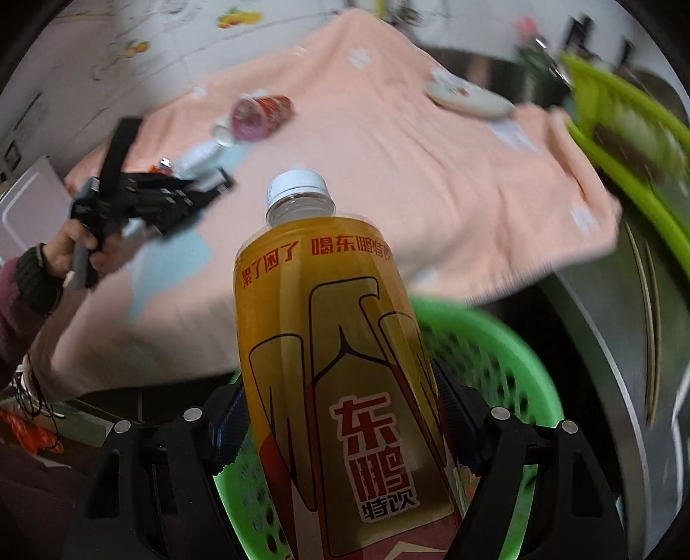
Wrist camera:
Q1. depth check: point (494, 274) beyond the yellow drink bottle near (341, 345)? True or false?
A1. True.

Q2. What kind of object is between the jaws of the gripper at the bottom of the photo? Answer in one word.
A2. Bottle

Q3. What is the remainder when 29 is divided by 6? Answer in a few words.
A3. The remainder is 5

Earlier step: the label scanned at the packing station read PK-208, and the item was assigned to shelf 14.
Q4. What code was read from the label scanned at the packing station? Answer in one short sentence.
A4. The label read PK-208.

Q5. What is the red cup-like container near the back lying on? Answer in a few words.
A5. On the pale pink cloth

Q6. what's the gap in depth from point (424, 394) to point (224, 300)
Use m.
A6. 0.131 m more distance.

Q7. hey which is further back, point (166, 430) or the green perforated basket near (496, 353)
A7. The green perforated basket near (496, 353) is more distant.

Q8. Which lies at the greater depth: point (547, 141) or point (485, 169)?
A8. Point (547, 141), I'd say.

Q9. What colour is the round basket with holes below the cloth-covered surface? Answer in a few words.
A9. Bright green

